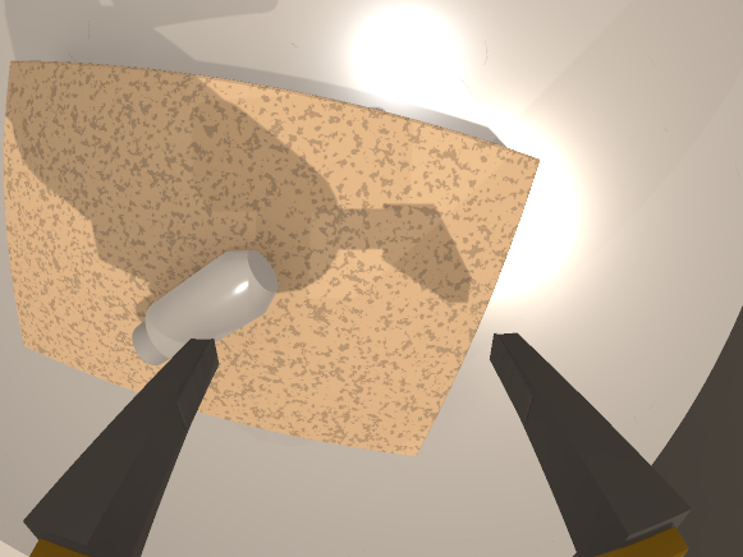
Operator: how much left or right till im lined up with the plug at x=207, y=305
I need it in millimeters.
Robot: 41 to the left
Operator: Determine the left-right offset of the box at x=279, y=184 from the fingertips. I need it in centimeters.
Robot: 2.2 to the left
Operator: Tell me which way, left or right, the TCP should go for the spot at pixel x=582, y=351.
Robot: right
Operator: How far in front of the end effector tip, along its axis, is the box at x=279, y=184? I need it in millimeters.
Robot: 24
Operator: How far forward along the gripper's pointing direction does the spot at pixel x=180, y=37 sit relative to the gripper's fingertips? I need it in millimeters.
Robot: 53
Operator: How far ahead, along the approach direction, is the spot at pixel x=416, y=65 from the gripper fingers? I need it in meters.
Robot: 0.051
